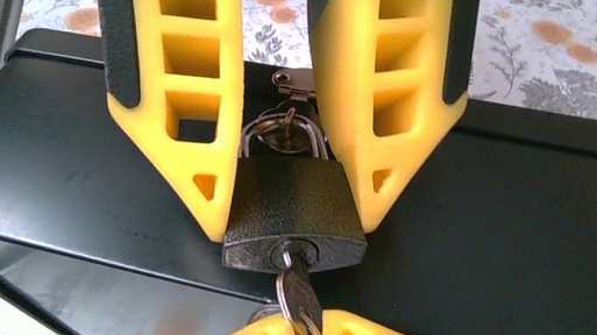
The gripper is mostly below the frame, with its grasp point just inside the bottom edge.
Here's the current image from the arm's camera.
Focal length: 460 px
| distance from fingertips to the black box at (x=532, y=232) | 7.6 cm |
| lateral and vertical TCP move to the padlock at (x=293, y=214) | 0.3 cm to the left / 1.9 cm up |
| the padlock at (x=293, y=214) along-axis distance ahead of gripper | 1.6 cm |
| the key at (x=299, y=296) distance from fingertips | 0.9 cm |
